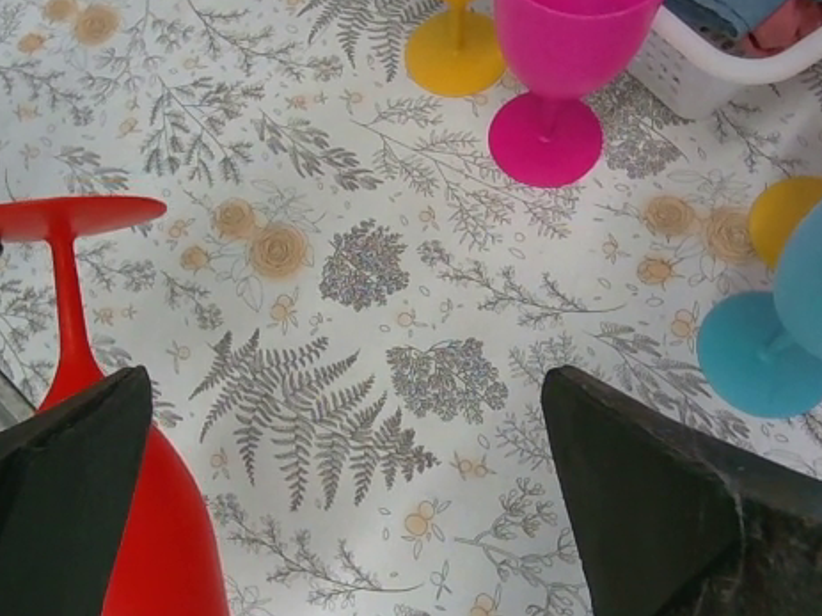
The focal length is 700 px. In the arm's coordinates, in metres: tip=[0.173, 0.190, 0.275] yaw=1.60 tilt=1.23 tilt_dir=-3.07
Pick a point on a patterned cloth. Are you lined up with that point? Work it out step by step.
Patterned cloth: pixel (350, 308)
Going straight down, the gripper lands at: (421, 485)
Error right in the picture ≈ -0.041 m
Error up in the picture ≈ 0.110 m
Picture right, in the arm's axes = (cos(yaw), sin(yaw)) = (cos(1.60), sin(1.60)) = (-0.029, 1.000)
Picture up, in the arm's axes = (-sin(yaw), cos(yaw)) = (-1.000, -0.029)
Move = error right · picture right + error up · picture up = -0.041 · (-0.029, 1.000) + 0.110 · (-1.000, -0.029) = (-0.109, -0.044) m
Target = tip + move = (0.173, 0.190) + (-0.109, -0.044) = (0.064, 0.146) m
Length of the move = √((-0.109)² + (-0.044)²) = 0.118 m
Lined up (within 0.02 m)? 0.118 ≥ 0.02, so no
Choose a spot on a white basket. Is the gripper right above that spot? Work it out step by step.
White basket: pixel (693, 86)
Going straight down, the gripper lands at: (421, 485)
Error right in the picture ≈ 0.169 m
Error up in the picture ≈ 0.216 m
Picture right, in the arm's axes = (cos(yaw), sin(yaw)) = (cos(1.60), sin(1.60)) = (-0.029, 1.000)
Picture up, in the arm's axes = (-sin(yaw), cos(yaw)) = (-1.000, -0.029)
Move = error right · picture right + error up · picture up = 0.169 · (-0.029, 1.000) + 0.216 · (-1.000, -0.029) = (-0.221, 0.163) m
Target = tip + move = (0.173, 0.190) + (-0.221, 0.163) = (-0.048, 0.353) m
Length of the move = √((-0.221)² + 0.163²) = 0.275 m
Lined up (within 0.02 m)? 0.275 ≥ 0.02, so no
